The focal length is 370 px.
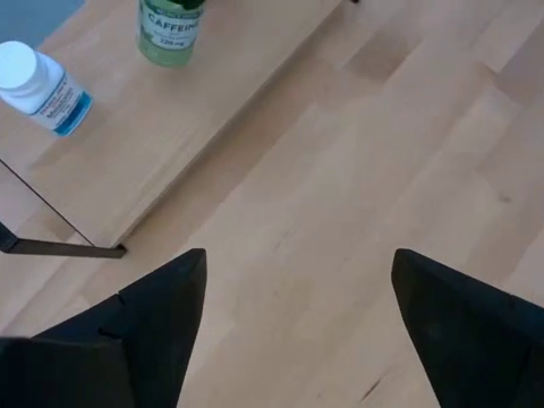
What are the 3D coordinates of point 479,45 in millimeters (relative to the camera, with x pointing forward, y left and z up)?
(447, -252, 192)

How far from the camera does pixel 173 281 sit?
0.08 m

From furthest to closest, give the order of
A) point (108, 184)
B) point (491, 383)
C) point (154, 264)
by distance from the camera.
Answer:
point (154, 264)
point (108, 184)
point (491, 383)

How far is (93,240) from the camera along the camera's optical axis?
33.3cm

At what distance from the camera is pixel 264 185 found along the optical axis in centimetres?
39.9

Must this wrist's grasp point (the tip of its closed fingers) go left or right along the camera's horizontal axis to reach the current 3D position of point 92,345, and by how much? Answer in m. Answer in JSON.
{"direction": "left", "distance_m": 0.035}

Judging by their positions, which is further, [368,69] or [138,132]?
[368,69]

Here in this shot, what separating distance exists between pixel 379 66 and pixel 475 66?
0.385 ft

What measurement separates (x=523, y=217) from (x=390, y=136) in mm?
171

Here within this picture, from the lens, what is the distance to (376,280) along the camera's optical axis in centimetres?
38.7

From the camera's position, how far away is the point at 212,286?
37.7 cm

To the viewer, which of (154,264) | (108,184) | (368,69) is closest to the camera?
(108,184)

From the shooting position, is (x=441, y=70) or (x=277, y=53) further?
(x=441, y=70)

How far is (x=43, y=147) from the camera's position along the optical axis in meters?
0.34

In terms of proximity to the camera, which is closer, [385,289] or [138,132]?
[138,132]

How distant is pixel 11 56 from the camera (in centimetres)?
27.5

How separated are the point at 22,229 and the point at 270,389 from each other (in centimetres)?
30.5

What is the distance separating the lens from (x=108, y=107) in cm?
35.7

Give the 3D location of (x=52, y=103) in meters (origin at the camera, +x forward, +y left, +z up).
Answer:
(0.303, 0.185, 0.084)

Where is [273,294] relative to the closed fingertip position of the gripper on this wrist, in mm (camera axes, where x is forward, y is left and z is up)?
(269, 6, -73)

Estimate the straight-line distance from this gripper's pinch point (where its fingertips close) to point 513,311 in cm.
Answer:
5.6

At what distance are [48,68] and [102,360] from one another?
30.9 cm

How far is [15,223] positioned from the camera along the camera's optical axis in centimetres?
37.7

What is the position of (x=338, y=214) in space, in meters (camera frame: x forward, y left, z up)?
(0.398, -0.071, -0.012)

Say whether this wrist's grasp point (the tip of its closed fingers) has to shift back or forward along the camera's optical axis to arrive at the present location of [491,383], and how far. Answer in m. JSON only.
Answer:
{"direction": "back", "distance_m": 0.043}

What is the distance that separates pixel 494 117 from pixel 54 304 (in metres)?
0.53

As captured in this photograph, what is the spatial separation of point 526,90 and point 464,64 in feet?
0.26
